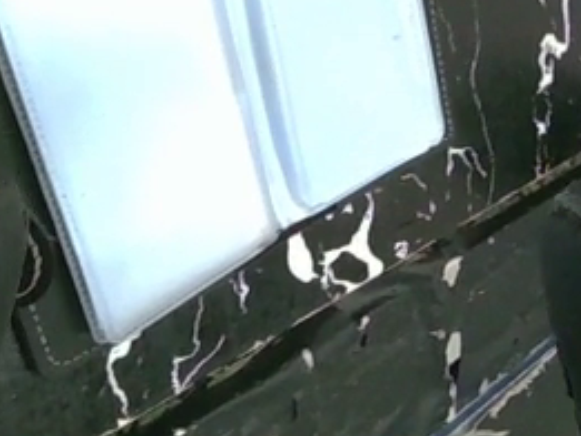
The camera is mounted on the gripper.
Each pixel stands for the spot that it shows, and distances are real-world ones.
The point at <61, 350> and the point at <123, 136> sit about 53 millimetres from each other.
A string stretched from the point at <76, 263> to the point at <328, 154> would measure 87 millimetres.
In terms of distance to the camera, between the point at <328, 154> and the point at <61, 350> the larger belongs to the point at <328, 154>.
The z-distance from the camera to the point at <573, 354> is 136 millimetres.
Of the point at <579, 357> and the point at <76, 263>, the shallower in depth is the point at <579, 357>.
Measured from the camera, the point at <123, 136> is 201 millimetres away.
